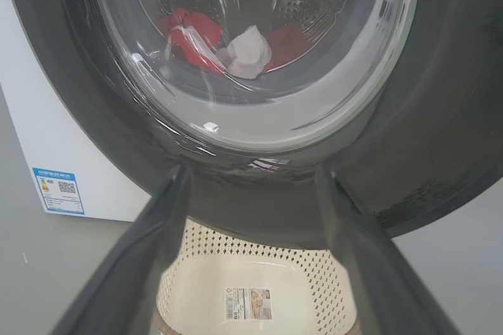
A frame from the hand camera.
(1) Along whichever side is longest, how long is the paper label seen at column 246, row 301? Report lengths in cm.
Solution: 7.8
(2) What's the range from the camera to the paper label seen at column 246, row 301? Report lengths in cm.
Solution: 51.1
